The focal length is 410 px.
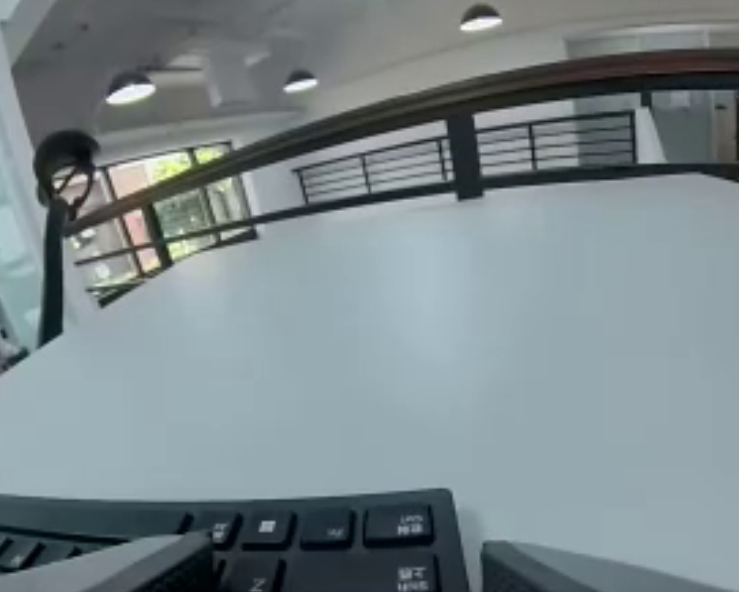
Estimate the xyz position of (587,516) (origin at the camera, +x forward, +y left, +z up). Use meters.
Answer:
(0.109, -0.068, -0.066)

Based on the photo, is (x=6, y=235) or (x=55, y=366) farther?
(x=6, y=235)

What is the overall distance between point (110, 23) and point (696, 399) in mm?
5260

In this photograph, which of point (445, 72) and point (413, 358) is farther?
point (445, 72)

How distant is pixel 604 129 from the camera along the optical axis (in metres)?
5.267

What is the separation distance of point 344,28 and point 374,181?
226.4 cm

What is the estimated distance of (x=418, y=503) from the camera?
0.369 ft

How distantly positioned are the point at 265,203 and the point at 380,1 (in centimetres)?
334.9

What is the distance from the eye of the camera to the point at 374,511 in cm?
11.2

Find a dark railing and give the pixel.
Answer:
[639, 132]

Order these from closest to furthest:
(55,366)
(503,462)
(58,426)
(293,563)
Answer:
(293,563)
(503,462)
(58,426)
(55,366)

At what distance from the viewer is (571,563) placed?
0.220 feet

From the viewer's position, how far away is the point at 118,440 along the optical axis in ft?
0.655

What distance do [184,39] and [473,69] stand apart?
3779mm

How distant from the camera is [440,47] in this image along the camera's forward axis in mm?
5241

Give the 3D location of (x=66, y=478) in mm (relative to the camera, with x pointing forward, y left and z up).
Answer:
(170, 157, -92)

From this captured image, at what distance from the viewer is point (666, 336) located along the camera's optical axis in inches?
7.67

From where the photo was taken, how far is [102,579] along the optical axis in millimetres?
56
